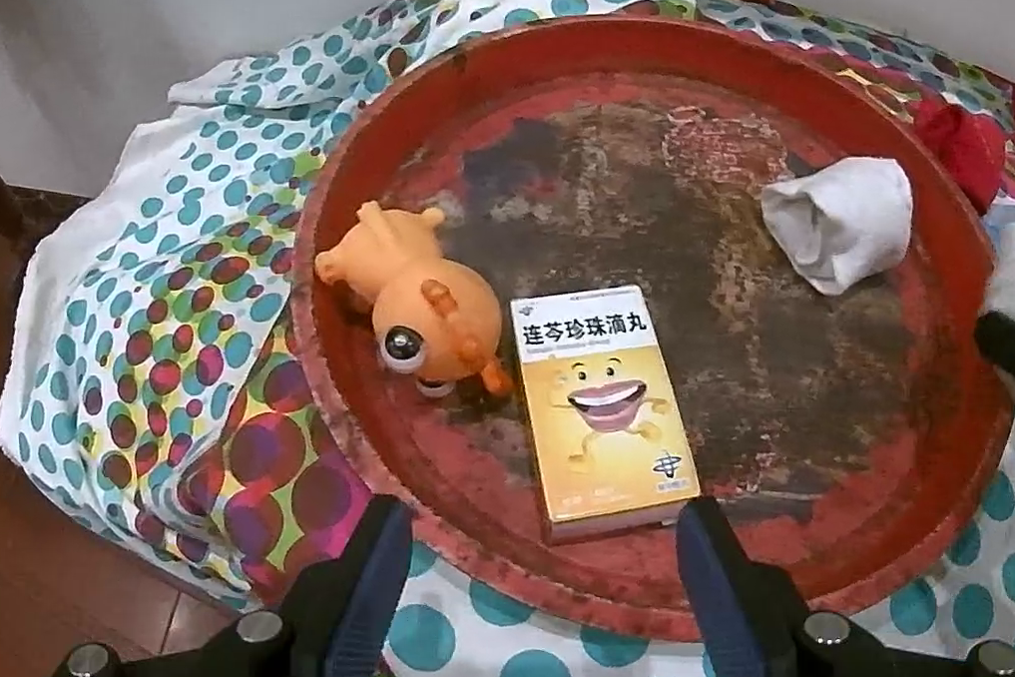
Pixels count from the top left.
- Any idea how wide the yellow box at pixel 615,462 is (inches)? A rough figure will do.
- Around 2 in, I'd say.
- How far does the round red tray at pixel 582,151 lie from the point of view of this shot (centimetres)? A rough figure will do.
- About 31 cm.
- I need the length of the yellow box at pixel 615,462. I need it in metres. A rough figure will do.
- Around 0.09 m long.
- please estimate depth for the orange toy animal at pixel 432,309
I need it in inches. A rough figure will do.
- The depth is 8 in.
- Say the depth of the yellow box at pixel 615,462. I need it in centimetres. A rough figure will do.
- The camera is 19 cm from the yellow box at pixel 615,462.
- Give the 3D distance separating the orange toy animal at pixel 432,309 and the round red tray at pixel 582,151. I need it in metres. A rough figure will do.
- approx 0.15 m
